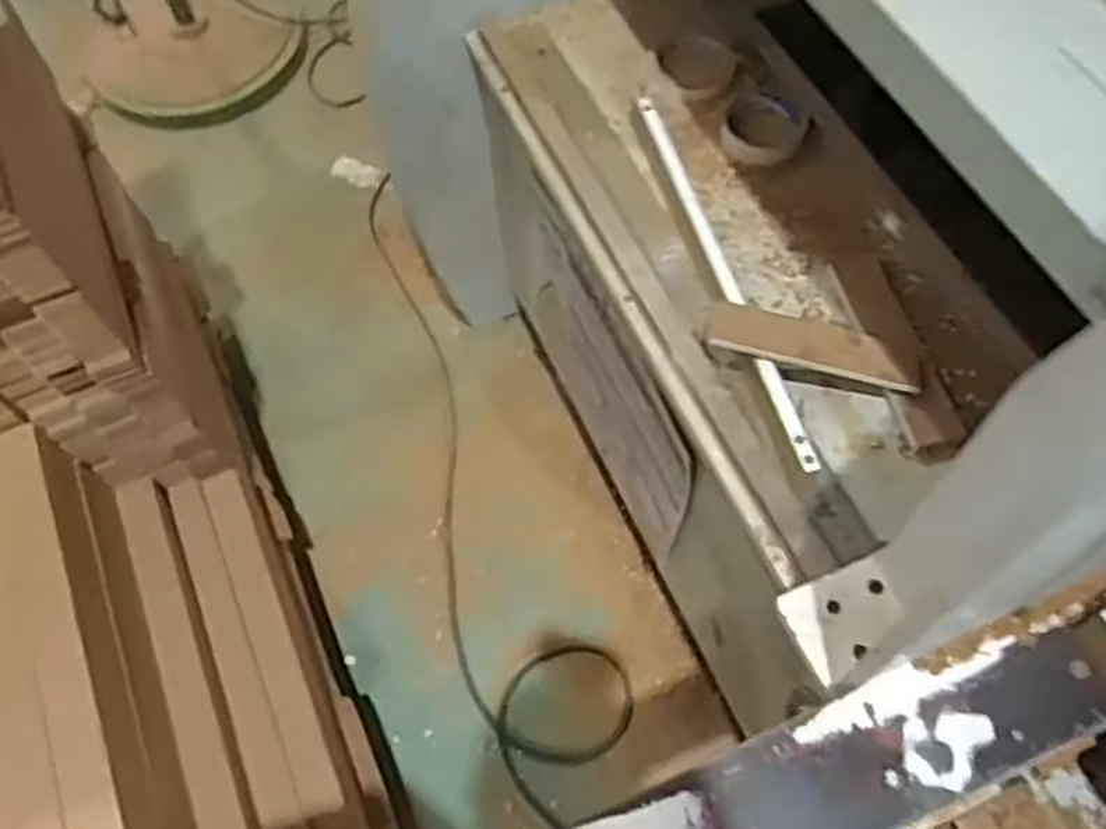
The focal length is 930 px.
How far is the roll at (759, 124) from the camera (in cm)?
92.6
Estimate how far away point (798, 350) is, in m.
0.770
